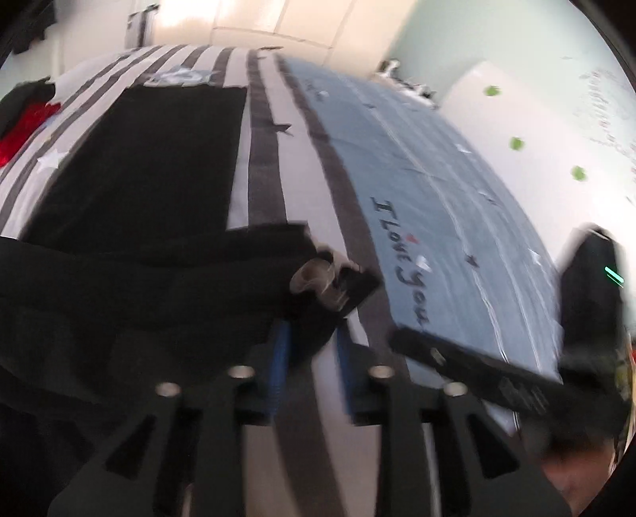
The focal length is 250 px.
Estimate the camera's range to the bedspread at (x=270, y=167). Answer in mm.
303 millimeters
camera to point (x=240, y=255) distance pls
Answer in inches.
8.0 inches
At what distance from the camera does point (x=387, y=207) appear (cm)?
34.4 centimeters
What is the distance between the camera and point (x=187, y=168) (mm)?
243 millimeters
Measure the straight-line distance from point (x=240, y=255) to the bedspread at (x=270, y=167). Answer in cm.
15.5 centimeters
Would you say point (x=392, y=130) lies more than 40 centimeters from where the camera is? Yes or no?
yes
